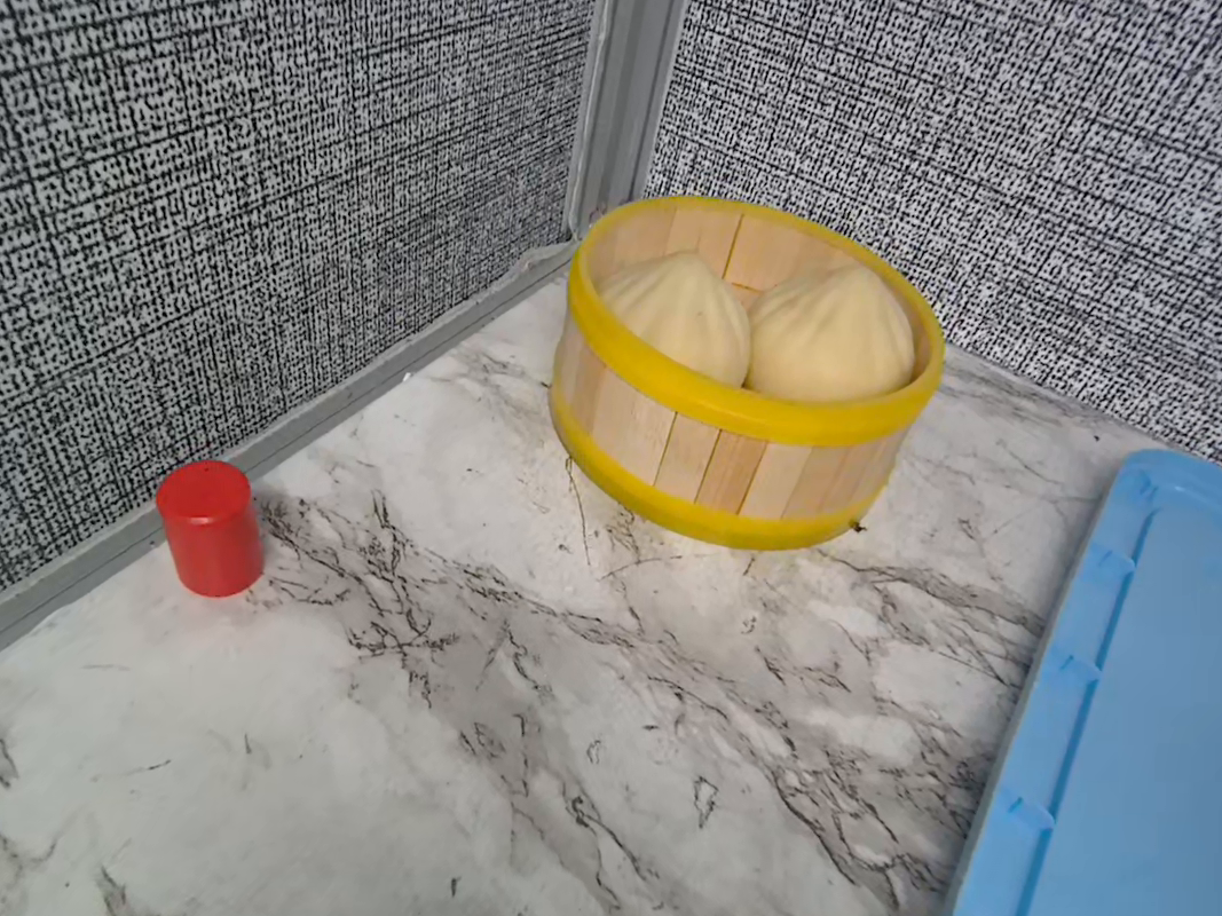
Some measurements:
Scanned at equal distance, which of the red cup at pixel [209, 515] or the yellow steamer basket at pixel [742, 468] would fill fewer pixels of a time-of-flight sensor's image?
the red cup
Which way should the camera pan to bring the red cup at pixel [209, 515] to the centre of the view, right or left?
left
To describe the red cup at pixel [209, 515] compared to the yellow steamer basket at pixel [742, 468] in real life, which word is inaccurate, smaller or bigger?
bigger
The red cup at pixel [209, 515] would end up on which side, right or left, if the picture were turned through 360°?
left
